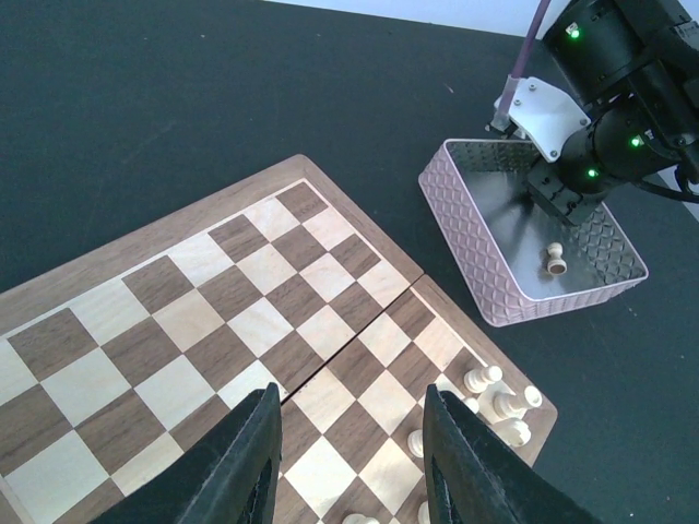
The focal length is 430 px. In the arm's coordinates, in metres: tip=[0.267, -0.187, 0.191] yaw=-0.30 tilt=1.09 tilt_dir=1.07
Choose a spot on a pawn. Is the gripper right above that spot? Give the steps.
Pawn: at (476, 381)
Going straight down, the gripper lands at: (238, 498)
Gap right in the picture ≈ 0.143 m
Gap up in the picture ≈ 0.073 m
Picture right, in the arm's axes = (cos(yaw), sin(yaw)) = (cos(-0.30), sin(-0.30)) = (0.955, -0.296)
Picture up, in the arm's axes = (-sin(yaw), cos(yaw)) = (0.296, 0.955)
Move = gap right × picture right + gap up × picture up = 0.143 × (0.955, -0.296) + 0.073 × (0.296, 0.955) = (0.158, 0.027) m
Target = tip + move = (0.267, -0.187) + (0.158, 0.027) = (0.425, -0.160) m
Distance to move = √(0.158² + 0.027²) = 0.160 m
Lined up (within 0.02 m)? 0.160 ≥ 0.02, so no
